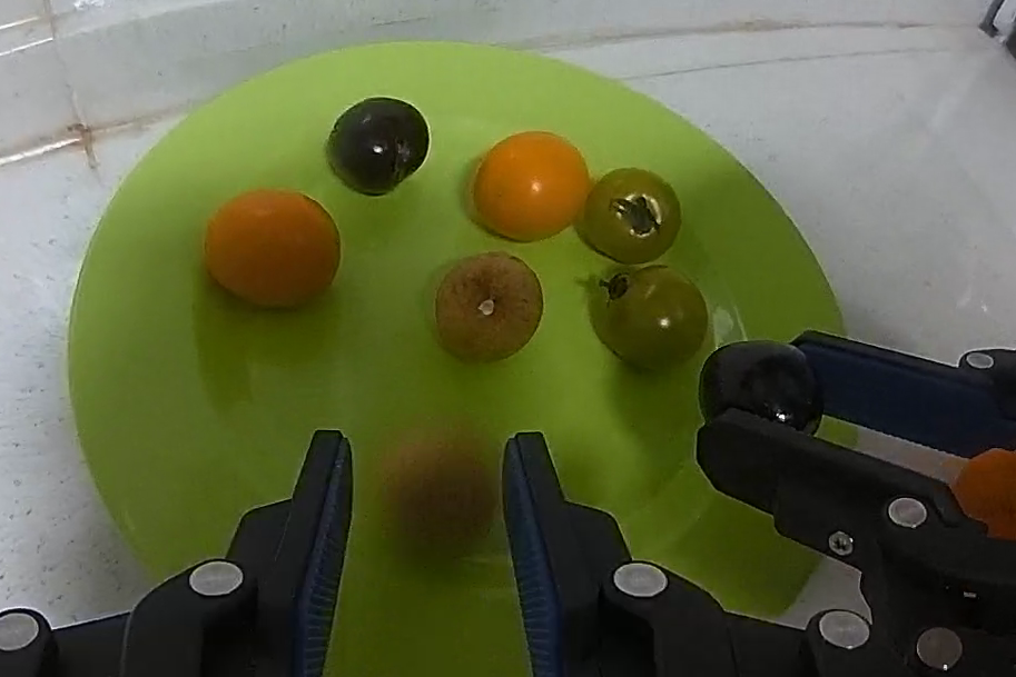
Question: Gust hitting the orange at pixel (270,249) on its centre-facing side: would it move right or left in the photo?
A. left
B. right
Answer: A

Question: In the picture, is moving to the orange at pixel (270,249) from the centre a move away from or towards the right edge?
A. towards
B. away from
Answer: B

